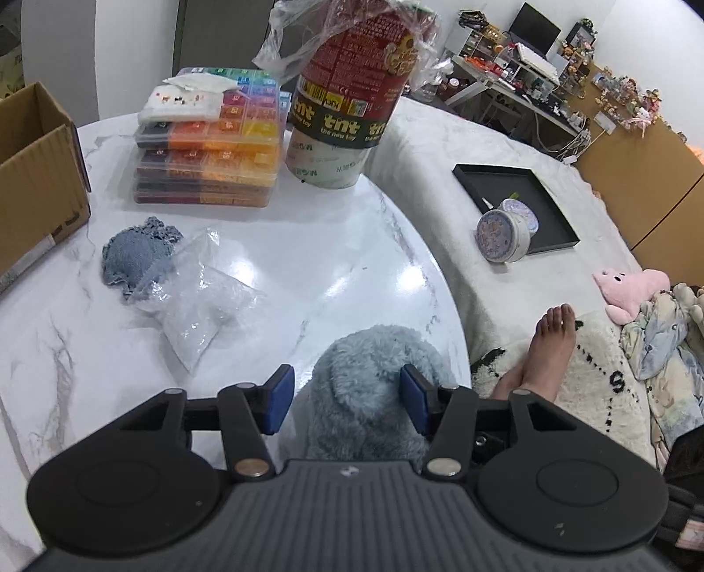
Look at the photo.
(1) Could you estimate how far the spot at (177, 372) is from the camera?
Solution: around 18.4 cm
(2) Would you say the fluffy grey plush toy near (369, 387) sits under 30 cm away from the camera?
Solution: yes
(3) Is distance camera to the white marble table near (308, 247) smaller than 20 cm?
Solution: no
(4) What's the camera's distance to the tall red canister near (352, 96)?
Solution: around 24.0 cm
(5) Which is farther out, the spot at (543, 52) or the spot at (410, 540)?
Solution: the spot at (543, 52)
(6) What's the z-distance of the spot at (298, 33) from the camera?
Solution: around 20.0 cm
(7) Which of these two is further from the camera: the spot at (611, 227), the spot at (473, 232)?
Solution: the spot at (611, 227)
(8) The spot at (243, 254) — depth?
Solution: around 25.0 cm
